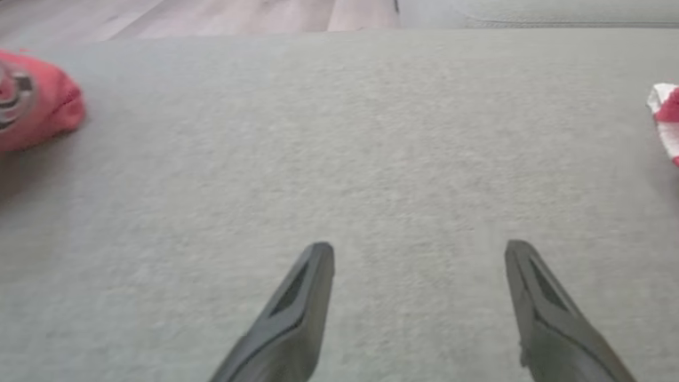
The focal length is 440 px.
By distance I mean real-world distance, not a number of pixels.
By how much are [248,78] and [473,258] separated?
0.20 meters

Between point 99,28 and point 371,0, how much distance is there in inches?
39.83

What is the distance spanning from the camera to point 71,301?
0.544 ft

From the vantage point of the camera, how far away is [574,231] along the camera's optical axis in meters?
0.16

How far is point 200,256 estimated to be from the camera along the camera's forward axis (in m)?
0.17

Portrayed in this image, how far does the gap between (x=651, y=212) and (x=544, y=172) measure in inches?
1.87

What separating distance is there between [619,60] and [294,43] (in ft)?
0.79

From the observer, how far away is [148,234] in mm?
187

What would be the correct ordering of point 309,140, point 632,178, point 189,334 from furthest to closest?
point 309,140 → point 632,178 → point 189,334

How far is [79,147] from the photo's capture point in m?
0.25

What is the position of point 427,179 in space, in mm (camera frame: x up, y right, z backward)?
(5, 40, -192)

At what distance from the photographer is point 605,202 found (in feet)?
0.55

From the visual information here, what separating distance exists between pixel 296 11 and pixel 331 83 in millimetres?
1642

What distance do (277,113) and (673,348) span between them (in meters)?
0.22

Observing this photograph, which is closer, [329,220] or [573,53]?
[329,220]

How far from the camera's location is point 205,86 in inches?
11.66

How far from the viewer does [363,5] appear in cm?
179.6

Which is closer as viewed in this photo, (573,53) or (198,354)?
(198,354)

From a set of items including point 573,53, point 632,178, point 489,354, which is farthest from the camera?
point 573,53

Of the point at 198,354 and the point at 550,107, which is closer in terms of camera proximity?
the point at 198,354

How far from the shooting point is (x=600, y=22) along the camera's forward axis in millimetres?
521

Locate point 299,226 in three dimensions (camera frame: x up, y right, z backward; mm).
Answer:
(-15, -16, -179)

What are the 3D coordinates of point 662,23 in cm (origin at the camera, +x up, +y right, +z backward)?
(22.3, 41.9, -51.1)
